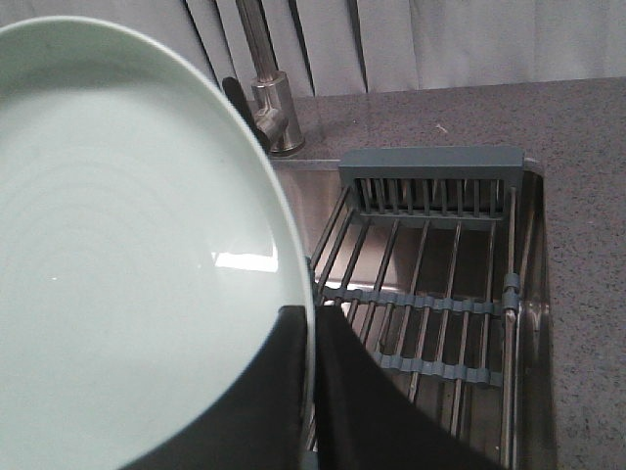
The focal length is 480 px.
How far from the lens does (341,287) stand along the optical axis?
1.589ft

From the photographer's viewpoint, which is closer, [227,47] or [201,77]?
[201,77]

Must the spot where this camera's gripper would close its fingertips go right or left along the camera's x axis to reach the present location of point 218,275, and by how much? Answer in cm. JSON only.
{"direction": "left", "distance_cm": 2.7}

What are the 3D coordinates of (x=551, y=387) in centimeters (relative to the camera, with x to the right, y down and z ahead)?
(14.5, 10.3, 29.4)

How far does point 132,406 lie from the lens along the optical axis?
138 mm

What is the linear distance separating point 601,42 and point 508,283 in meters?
0.353

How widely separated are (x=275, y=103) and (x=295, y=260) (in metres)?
0.441

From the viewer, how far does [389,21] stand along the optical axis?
1.988 feet

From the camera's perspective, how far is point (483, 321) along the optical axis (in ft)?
1.383

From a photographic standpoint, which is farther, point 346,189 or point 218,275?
point 346,189

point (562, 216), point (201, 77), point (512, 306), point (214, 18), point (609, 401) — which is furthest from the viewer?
point (214, 18)

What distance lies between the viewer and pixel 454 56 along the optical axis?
0.613 m

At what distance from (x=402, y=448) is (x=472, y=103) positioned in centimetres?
58.0

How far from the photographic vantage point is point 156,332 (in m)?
0.140

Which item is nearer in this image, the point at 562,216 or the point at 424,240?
the point at 562,216

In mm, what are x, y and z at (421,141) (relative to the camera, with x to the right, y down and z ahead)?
(124, -86, 546)

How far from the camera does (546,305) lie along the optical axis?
34.3 centimetres

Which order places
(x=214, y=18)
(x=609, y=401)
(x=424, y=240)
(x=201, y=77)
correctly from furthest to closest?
(x=214, y=18)
(x=424, y=240)
(x=609, y=401)
(x=201, y=77)

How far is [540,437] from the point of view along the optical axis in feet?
0.946

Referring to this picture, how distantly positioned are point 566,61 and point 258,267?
57.3 centimetres

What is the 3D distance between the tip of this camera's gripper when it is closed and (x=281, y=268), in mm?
24

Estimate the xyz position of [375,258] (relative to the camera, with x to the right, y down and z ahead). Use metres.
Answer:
(0.069, 0.044, 0.521)

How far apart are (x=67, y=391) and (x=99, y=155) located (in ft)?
0.232

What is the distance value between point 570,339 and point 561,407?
5.1cm

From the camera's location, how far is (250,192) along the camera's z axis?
141 mm

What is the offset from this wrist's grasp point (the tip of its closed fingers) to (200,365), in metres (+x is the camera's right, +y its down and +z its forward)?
(-0.031, 0.011, 0.015)

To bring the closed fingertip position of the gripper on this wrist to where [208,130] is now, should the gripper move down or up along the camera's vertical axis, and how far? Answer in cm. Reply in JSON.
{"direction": "up", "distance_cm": 5.6}
